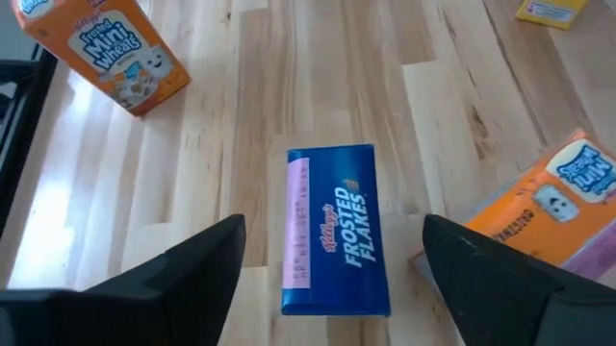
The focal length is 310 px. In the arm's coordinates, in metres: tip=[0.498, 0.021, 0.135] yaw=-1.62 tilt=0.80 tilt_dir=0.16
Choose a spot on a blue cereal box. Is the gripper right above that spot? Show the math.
Blue cereal box: at (337, 231)
Spot straight below the gripper: (343, 239)
Gap right in the image ≈ -0.002 m
Gap up in the image ≈ 0.003 m
Image right, in the arm's axes = (cos(yaw), sin(yaw)) = (cos(-1.62), sin(-1.62)) = (-0.049, -0.999)
Image up, in the arm's axes = (-sin(yaw), cos(yaw)) = (0.999, -0.049)
Move = gap right * image right + gap up * image up = -0.002 * (-0.049, -0.999) + 0.003 * (0.999, -0.049) = (0.003, 0.002) m
Goal = tip + move = (0.498, 0.021) + (0.003, 0.002) = (0.501, 0.023) m
Distance to move = sqrt(0.003^2 + 0.002^2) = 0.004 m
Lined up (within 0.02 m)? 0.004 < 0.02, so yes
